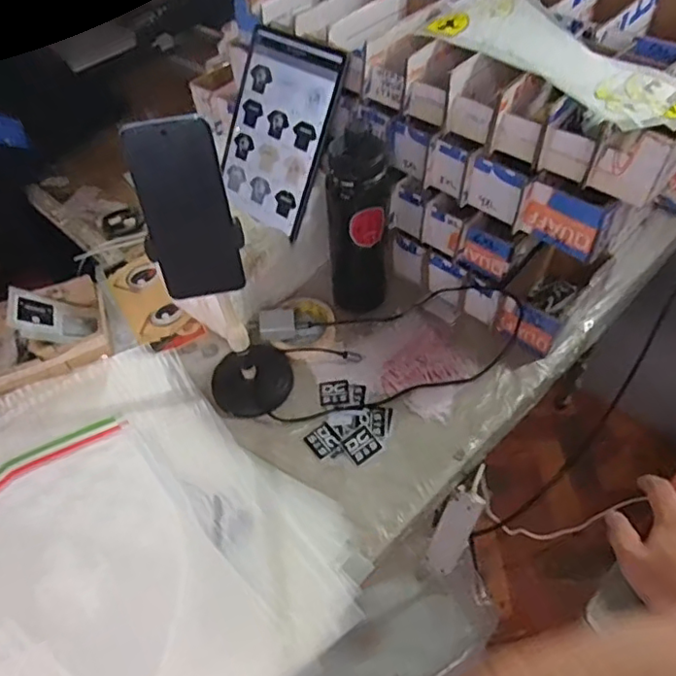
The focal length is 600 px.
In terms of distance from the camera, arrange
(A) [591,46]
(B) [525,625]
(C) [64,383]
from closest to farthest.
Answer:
1. (A) [591,46]
2. (C) [64,383]
3. (B) [525,625]

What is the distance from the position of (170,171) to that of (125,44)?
1028 millimetres

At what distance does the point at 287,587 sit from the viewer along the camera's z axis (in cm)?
62.8

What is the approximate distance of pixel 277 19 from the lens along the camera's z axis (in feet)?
2.708

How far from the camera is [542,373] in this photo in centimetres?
80.3

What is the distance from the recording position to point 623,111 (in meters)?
0.591

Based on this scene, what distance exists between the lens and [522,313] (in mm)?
779

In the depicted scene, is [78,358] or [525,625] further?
[525,625]

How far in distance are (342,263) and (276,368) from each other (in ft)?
0.561

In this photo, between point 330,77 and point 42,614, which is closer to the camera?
point 42,614

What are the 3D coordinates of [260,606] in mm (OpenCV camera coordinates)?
(-79, 276, 613)

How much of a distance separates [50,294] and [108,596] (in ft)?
1.457

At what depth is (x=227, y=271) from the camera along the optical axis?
0.577 metres

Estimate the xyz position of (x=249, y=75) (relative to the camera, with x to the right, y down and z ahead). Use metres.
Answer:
(-0.125, -0.369, 0.836)

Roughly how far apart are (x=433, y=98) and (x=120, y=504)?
1.977 feet

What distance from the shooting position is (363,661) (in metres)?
0.965

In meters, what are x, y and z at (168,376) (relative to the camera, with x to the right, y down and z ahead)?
(-0.234, 0.053, 0.821)

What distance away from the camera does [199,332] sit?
87.3 centimetres

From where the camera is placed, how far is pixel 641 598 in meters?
0.485

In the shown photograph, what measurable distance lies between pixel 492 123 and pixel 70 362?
2.075ft

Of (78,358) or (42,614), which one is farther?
(78,358)

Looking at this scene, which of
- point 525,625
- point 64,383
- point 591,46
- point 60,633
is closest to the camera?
point 60,633

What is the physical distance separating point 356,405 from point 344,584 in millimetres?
230
